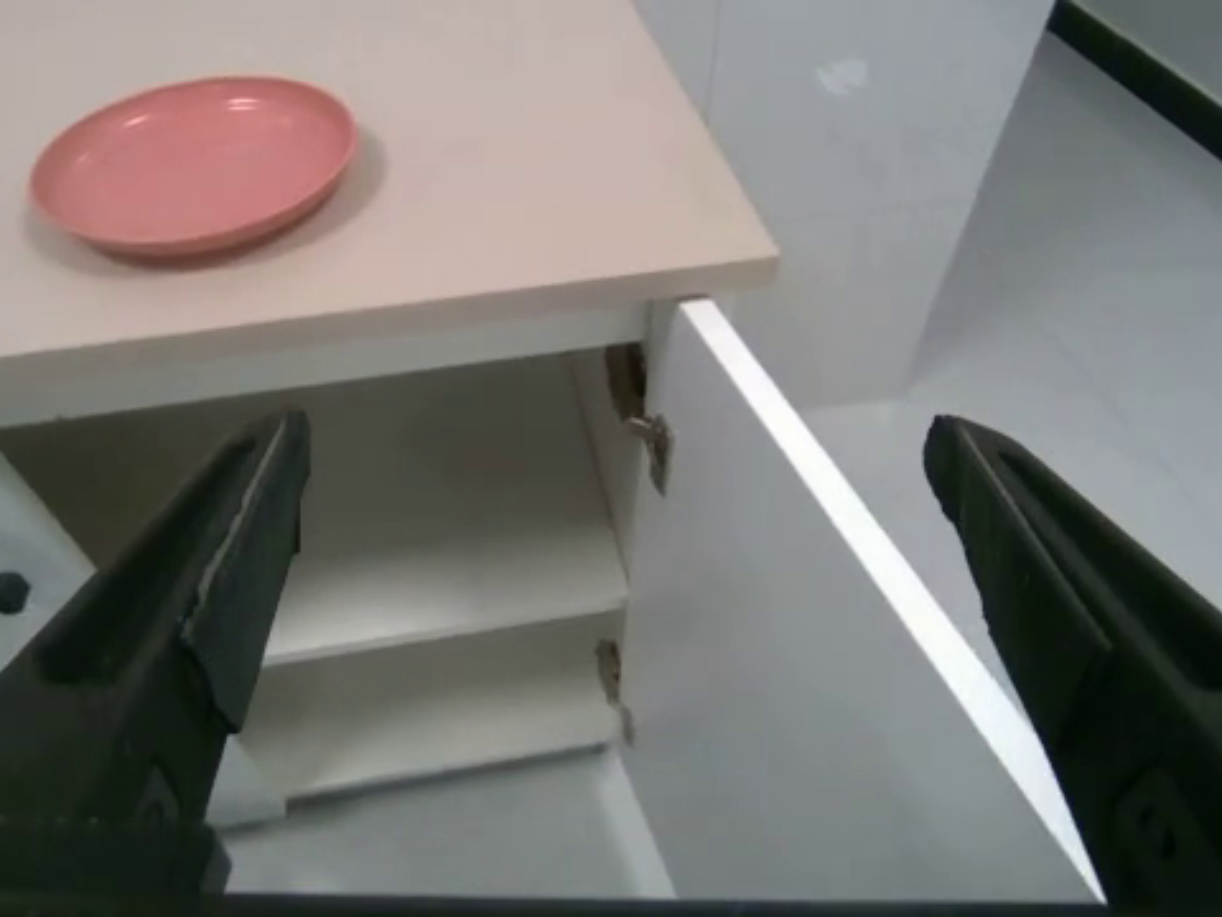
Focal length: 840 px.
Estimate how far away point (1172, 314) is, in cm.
151.4
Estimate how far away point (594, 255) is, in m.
0.436
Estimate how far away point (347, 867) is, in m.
0.964
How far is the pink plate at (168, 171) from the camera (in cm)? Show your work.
Real size: about 17.1 cm
Edges: (34, 194), (356, 140)
Size in the image = sqrt((356 - 34)^2 + (194 - 140)^2) = 326 px
Distance = focal length * real size / size in the image = 840 * 17.1 / 326 = 44.1 cm
